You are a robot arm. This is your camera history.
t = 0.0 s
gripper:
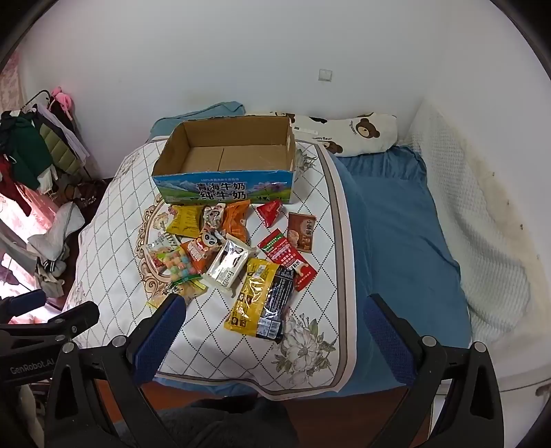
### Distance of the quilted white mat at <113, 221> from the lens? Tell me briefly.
I'd say 49.9 cm.

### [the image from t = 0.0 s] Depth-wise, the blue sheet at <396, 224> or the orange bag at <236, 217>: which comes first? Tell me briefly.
The orange bag sits closer.

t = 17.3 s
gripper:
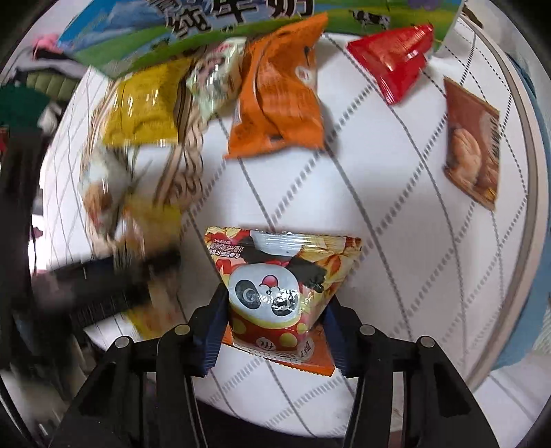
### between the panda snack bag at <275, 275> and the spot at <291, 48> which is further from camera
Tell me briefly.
The more distant is the spot at <291, 48>.

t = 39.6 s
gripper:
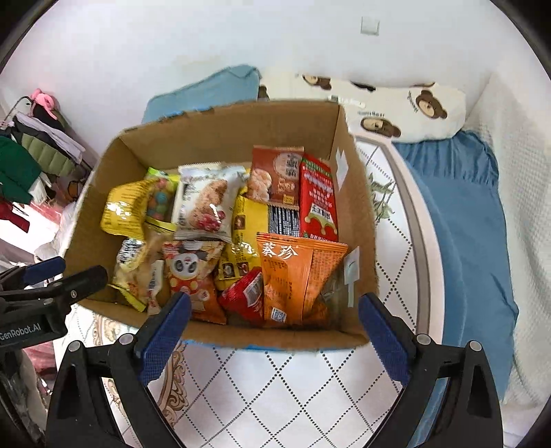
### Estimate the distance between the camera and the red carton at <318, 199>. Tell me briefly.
Estimated at 26.9 cm.

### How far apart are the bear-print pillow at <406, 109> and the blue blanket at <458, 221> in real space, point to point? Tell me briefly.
Roughly 50.5 cm in a straight line.

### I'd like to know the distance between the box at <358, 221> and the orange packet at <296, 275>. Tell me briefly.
7.8 cm or so.

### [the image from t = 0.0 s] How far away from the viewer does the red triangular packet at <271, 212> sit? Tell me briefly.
Around 52.3 cm.

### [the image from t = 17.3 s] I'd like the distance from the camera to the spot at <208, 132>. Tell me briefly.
Depth: 15.1 cm.

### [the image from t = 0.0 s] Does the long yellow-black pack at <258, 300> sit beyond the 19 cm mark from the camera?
yes

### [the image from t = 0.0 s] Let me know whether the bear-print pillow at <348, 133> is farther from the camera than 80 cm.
yes

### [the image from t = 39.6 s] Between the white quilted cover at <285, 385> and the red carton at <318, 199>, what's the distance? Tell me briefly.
Looks like 24.5 cm.

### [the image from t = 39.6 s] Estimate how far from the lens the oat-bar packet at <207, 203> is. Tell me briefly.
24.5 cm or so.

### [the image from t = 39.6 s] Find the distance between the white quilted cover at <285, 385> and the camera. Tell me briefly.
It's roughly 22.0 cm from the lens.

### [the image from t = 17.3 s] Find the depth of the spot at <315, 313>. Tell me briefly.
It's about 8.5 cm away.

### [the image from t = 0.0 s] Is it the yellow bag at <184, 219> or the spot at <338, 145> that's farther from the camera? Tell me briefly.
The spot at <338, 145> is farther.

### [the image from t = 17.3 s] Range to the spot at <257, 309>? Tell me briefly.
Estimated at 9.1 cm.

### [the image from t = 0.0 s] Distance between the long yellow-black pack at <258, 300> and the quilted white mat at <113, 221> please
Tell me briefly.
Best guess: 48.2 cm.

